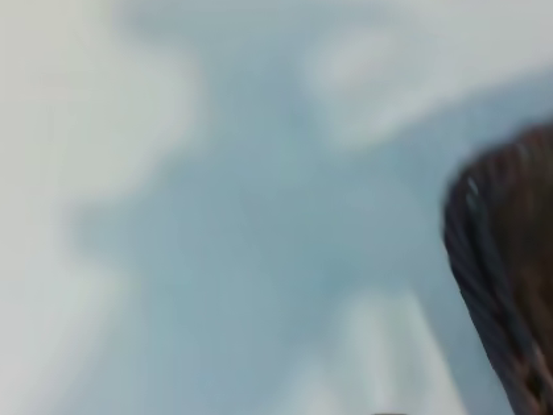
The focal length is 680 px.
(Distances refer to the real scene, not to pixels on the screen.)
[request] Compute the norm of the vector from point x=74, y=153 to point x=376, y=227.
[reply] Approximately 12.5 cm.
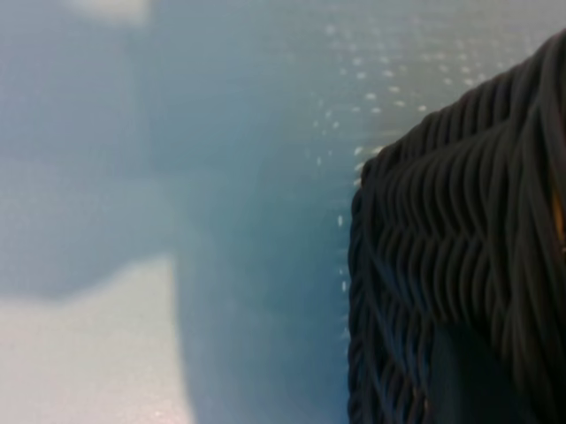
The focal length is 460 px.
[request] Compute the norm of the vector from point x=294, y=64 to point x=321, y=21.
[reply] Approximately 1.3 cm.
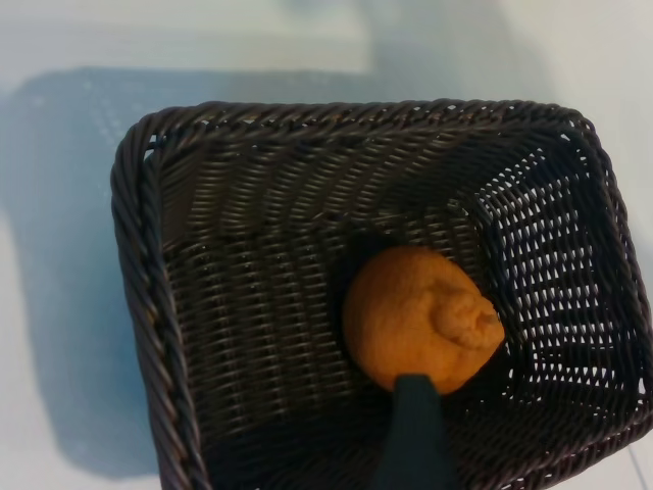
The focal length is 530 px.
[request] Compute the norm of the vector from point x=142, y=215 to point x=85, y=207.
[reply] Approximately 5.8 cm.
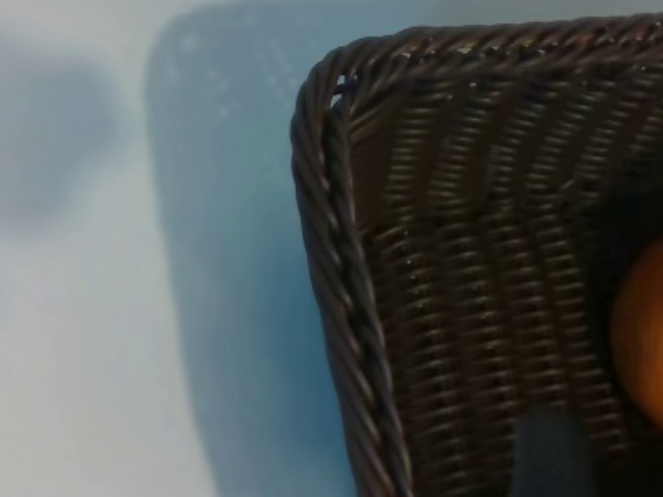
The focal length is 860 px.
[request] Compute the norm of the vector from point x=473, y=262 to point x=445, y=419.
[reply] Approximately 5.0 cm.
